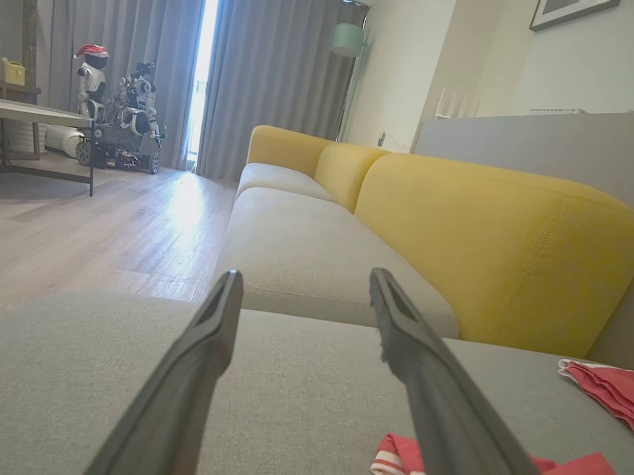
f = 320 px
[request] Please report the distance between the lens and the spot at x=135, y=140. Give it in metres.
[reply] 2.94 m.
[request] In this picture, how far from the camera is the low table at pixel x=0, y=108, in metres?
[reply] 1.38 m.
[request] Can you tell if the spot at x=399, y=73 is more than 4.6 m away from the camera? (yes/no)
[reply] No.
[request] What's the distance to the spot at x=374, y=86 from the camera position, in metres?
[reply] 2.81 m.
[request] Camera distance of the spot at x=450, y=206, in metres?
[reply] 0.94 m.
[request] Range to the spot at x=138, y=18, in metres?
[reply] 3.05 m.
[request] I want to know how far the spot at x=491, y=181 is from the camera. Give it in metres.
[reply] 0.85 m.
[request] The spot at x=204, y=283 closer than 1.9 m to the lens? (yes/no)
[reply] Yes.
